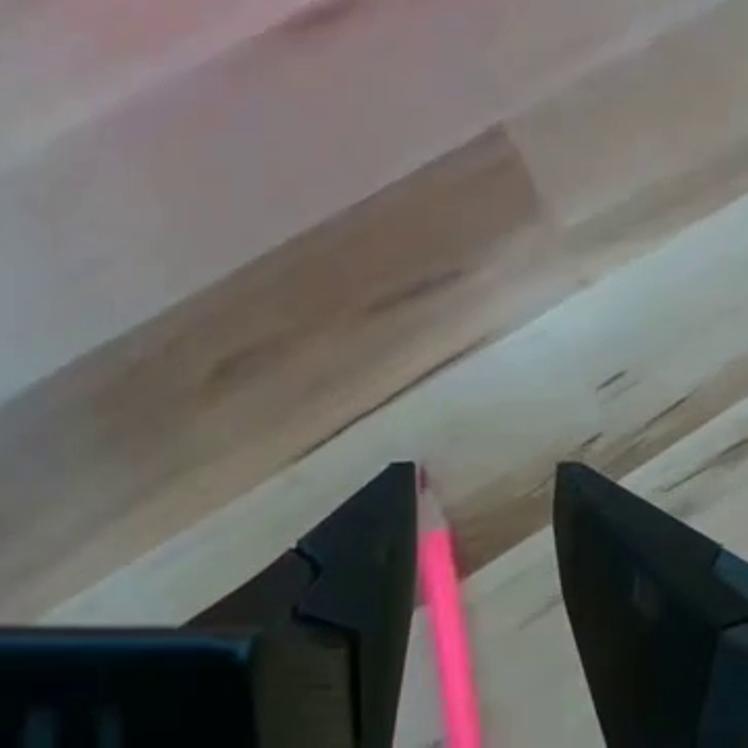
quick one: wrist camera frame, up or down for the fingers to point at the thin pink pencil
Down.
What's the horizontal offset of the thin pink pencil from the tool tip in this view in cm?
Left by 1.0 cm.
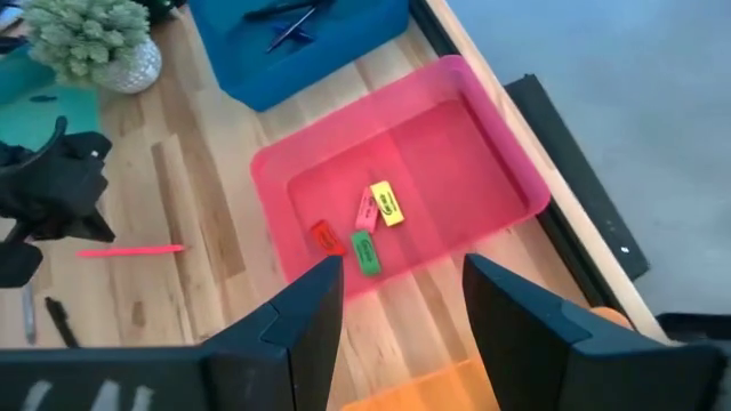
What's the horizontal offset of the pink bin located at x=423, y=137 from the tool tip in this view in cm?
Right by 4.8 cm.
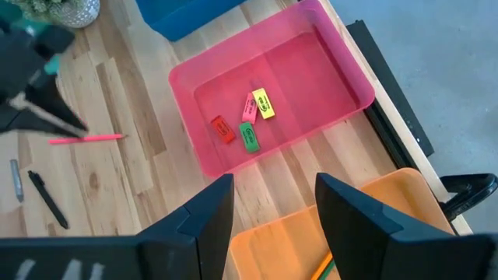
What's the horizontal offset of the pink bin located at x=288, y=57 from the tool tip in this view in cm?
Right by 4.7 cm.
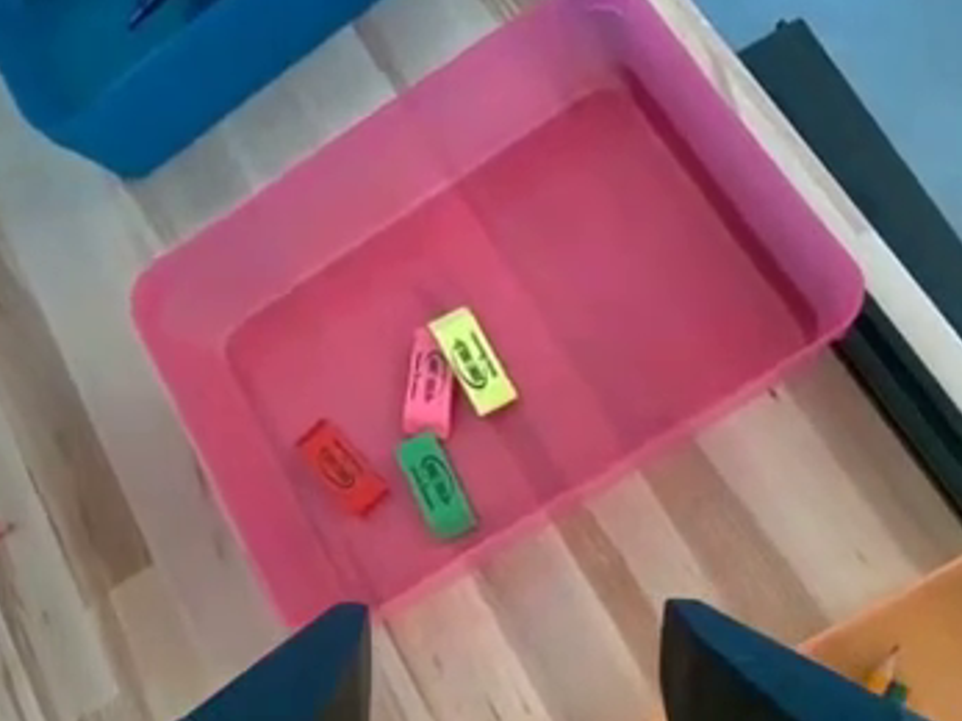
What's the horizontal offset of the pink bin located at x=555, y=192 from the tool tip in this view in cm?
Right by 4.3 cm.
